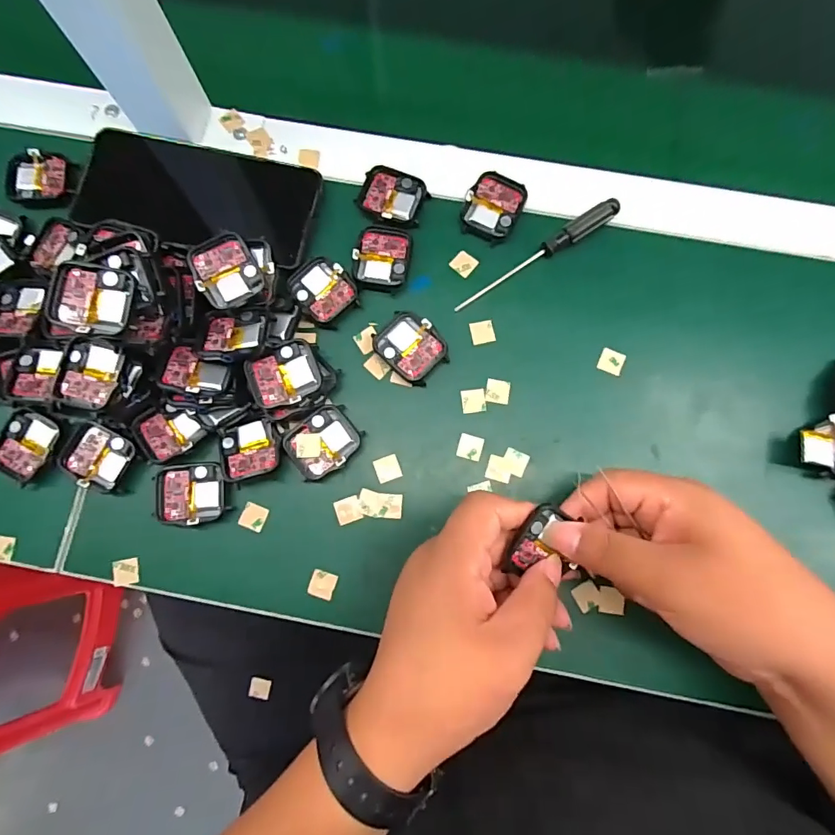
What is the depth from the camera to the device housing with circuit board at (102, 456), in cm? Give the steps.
Edge pixels: (69, 441), (125, 473)
Actual span parallel to the image plane ~ 4.2 cm
Apparent span = sqrt((125 - 69)**2 + (473 - 441)**2) = 64 px
Focal length ~ 480 px
Distance from the camera = focal length * actual span / apparent span = 480 * 4.2 / 64 = 31.5 cm
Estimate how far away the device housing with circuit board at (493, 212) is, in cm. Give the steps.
Edge pixels: (505, 176), (479, 237)
Actual span parallel to the image plane ~ 4.6 cm
Apparent span = sqrt((505 - 479)**2 + (237 - 176)**2) = 66 px
Distance from the camera = focal length * actual span / apparent span = 480 * 4.6 / 66 = 33.5 cm
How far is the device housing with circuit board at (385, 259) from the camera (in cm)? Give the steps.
Edge pixels: (381, 227), (381, 291)
Actual span parallel to the image plane ~ 4.4 cm
Apparent span = 291 - 227 = 64 px
Distance from the camera = focal length * actual span / apparent span = 480 * 4.4 / 64 = 33.0 cm
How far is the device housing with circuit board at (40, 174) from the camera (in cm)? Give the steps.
Edge pixels: (5, 183), (75, 183)
Actual span parallel to the image plane ~ 5.0 cm
Apparent span = 75 - 5 = 70 px
Distance from the camera = focal length * actual span / apparent span = 480 * 5.0 / 70 = 34.3 cm
